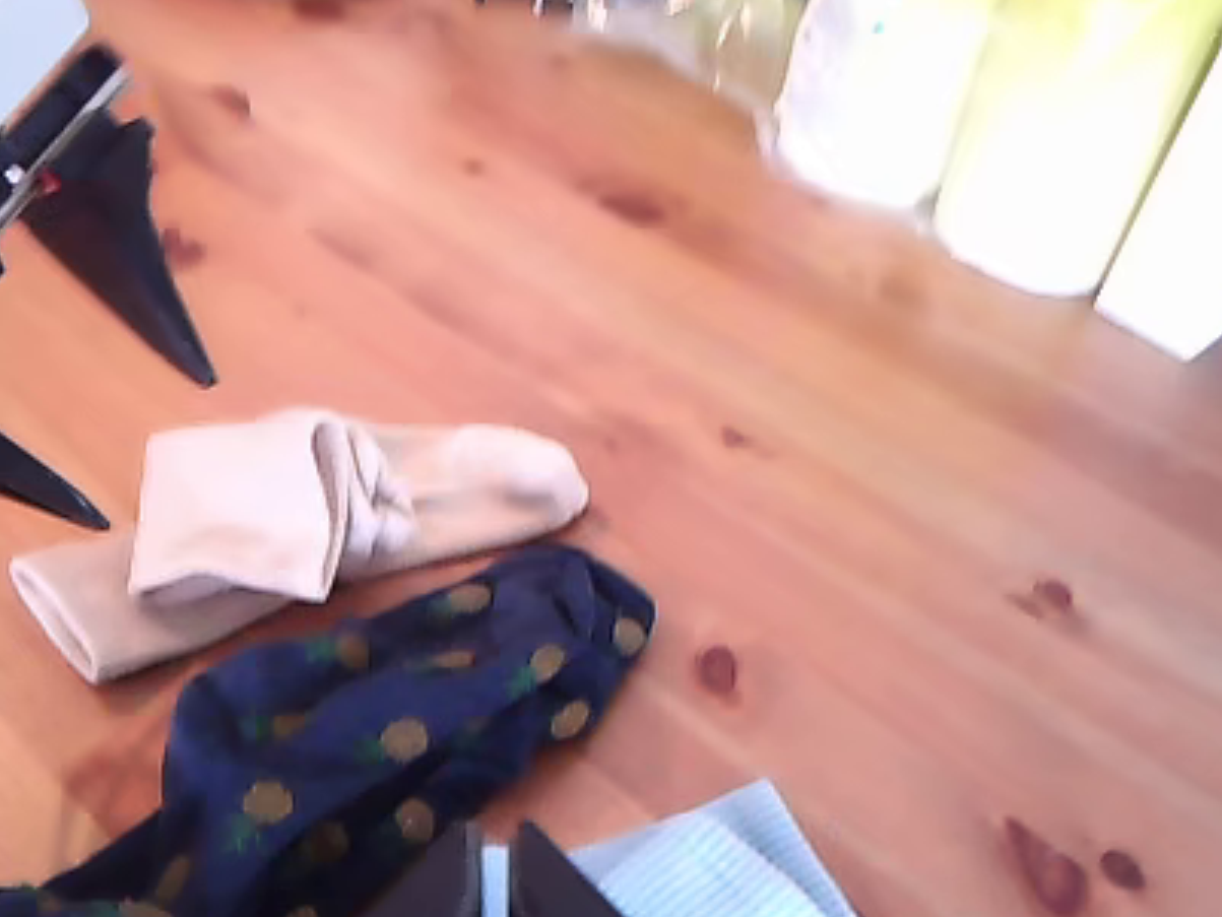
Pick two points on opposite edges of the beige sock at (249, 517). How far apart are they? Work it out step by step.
True size ≈ 20.5 cm
Endpoints: (21, 594), (515, 429)
Size in pixels = √((515 - 21)² + (594 - 429)²) = 521 px
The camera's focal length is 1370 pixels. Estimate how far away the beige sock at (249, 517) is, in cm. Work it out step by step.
Distance = focal length × true size / size in pixels = 1370 × 20.5 / 521 = 53.9 cm
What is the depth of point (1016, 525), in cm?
58.3
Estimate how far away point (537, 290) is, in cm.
68.1
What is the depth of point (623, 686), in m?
0.508
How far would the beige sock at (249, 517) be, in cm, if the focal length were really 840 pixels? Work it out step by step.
Distance = focal length × true size / size in pixels = 840 × 20.5 / 521 = 33.1 cm
